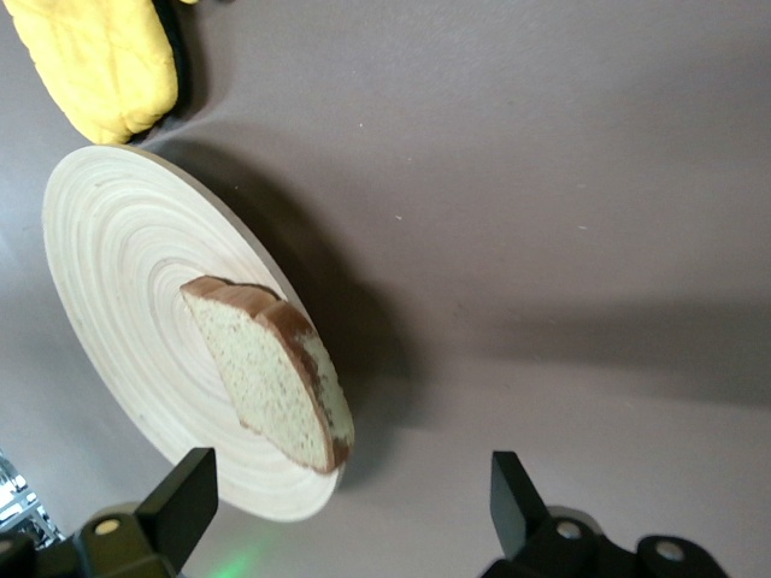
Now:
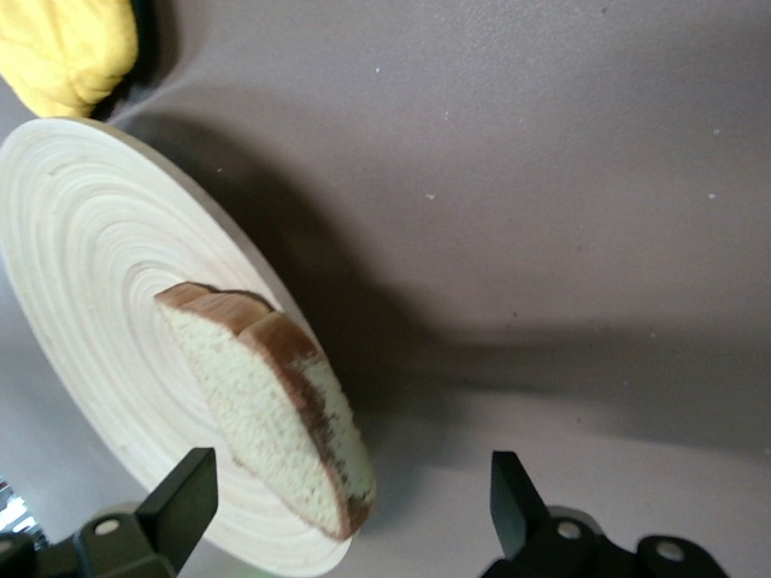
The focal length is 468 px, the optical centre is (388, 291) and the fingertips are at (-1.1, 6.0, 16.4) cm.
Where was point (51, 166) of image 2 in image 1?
[97, 180]
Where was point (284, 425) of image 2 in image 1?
[287, 385]
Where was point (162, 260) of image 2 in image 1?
[185, 257]
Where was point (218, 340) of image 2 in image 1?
[237, 321]
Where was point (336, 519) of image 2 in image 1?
[324, 456]
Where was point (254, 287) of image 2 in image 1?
[264, 281]
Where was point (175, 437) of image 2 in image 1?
[187, 408]
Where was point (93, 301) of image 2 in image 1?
[121, 290]
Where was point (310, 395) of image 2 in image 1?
[307, 361]
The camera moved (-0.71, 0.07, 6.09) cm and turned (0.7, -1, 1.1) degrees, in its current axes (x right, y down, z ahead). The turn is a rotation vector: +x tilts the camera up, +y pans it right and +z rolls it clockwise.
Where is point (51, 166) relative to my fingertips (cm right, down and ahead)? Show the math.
Match in image 1: (97, 180)
Lens distortion: small
Corrected for the turn = (97, 180) rotated by (-0.7, 1, -1.1) degrees = (107, 193)
Disparity in x = 107 − 51 = 56 px
Pixels from centre = 107 − 388 = -281 px
Depth = (focal length × move right − pixels from centre × move ahead) ÷ disparity = (468 × (-0.71) − (-281) × 6.09) ÷ 56 = (-332.28 − (-1711.29)) ÷ 56 = 1379.01 ÷ 56 = 24.6 cm
Right of the camera ≈ -18.0 cm
Down from the camera ≈ -6.6 cm
Offset = (right, down, depth) − fingertips = (-18.0, -6.6, 24.6) − (-1.1, 6.0, 16.4) = (-16.9, -12.6, 8.2) cm
Between the fingers? no
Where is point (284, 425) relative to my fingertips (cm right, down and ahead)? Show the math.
Match in image 1: (287, 385)
Lens distortion: small
Corrected for the turn = (287, 385) rotated by (-0.7, 1, -1.1) degrees = (297, 392)
Disparity in y = 392 − 425 = -33 px
Pixels from centre = 392 − 291 = 101 px
Depth = (focal length × move down − pixels from centre × move ahead) ÷ disparity = (468 × 0.07 − 101 × 6.09) ÷ (-33) = (32.76 − 615.09) ÷ (-33) = -582.33 ÷ (-33) = 17.6 cm
Right of the camera = (x − centre x) × depth ÷ focal length = (284 − 388) × 17.6 ÷ 468 = -3.9 cm
Down from the camera = (y − centre y) × depth ÷ focal length = (425 − 291) × 17.6 ÷ 468 = 5.0 cm
Offset = (right, down, depth) − fingertips = (-3.9, 5.0, 17.6) − (-1.1, 6.0, 16.4) = (-2.8, -1.0, 1.2) cm
Between the fingers? maybe
